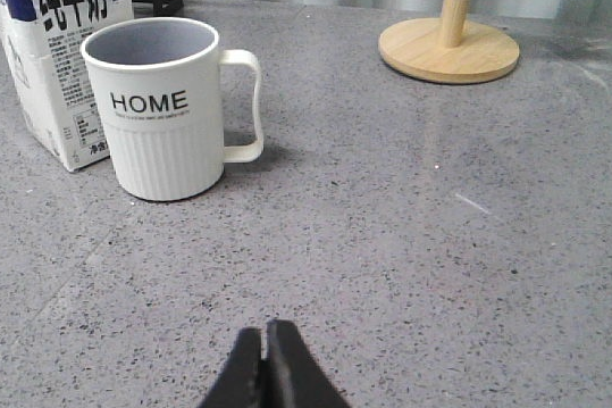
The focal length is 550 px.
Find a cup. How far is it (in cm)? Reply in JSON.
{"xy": [167, 107], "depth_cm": 30.6}
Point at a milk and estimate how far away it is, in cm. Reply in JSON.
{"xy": [58, 50], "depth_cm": 34.1}
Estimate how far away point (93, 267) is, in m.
0.314
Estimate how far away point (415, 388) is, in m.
0.244
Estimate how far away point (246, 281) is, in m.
0.301
